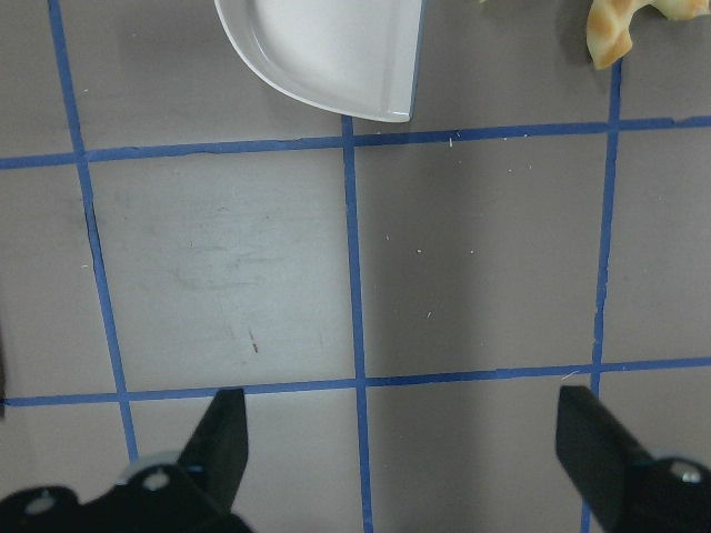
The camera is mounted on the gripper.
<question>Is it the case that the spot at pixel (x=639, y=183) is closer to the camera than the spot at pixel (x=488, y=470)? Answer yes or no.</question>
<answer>yes</answer>
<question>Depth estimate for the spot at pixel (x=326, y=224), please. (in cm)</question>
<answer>It's about 48.6 centimetres away.</answer>
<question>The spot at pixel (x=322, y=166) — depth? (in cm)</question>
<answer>I'd say 47.2 centimetres.</answer>
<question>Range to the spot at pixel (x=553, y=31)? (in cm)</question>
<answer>Roughly 44.6 centimetres.</answer>
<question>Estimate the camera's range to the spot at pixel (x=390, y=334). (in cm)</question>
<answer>About 51.5 centimetres.</answer>
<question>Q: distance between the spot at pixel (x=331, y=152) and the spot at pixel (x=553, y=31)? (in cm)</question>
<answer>Around 21.8 centimetres, point to point.</answer>
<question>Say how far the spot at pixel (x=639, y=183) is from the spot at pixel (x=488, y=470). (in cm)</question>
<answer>Straight line: 32.9 centimetres.</answer>
